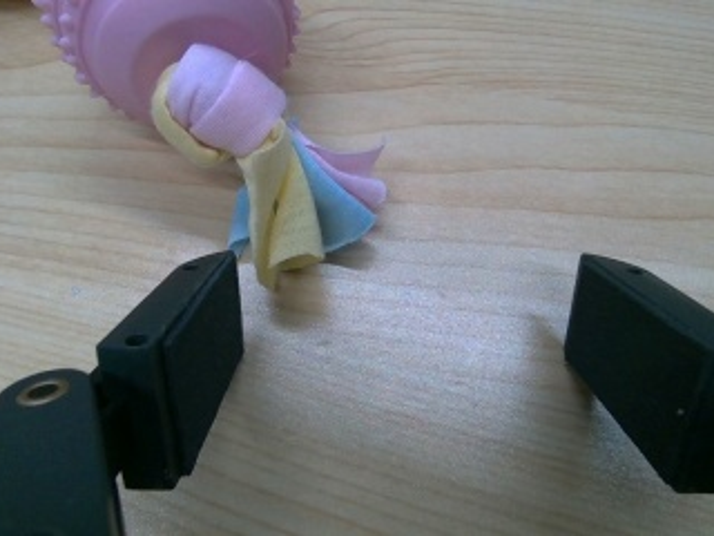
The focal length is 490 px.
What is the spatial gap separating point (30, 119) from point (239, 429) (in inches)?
4.28

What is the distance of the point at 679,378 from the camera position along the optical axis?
0.064m

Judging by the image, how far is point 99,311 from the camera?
0.357 ft

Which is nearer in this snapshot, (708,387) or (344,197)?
(708,387)

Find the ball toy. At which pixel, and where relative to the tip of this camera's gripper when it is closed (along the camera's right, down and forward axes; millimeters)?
(177, 43), offset (-46, -51, -17)

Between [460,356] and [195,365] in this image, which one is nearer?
[195,365]

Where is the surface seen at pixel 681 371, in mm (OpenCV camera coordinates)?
(43, 14, 63)

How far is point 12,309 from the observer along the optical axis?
109 mm

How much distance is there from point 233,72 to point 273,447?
0.074 m

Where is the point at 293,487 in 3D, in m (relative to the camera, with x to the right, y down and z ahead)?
(-0.012, 0.041, 0.091)

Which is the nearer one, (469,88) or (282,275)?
(282,275)

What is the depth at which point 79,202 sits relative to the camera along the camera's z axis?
0.123m

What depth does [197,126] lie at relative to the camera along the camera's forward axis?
0.317 feet

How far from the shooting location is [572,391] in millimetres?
99

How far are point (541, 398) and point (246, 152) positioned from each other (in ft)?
0.259

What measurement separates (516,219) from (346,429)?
2.54 inches

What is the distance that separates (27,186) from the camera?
4.96 inches

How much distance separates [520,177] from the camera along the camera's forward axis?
12.5 cm
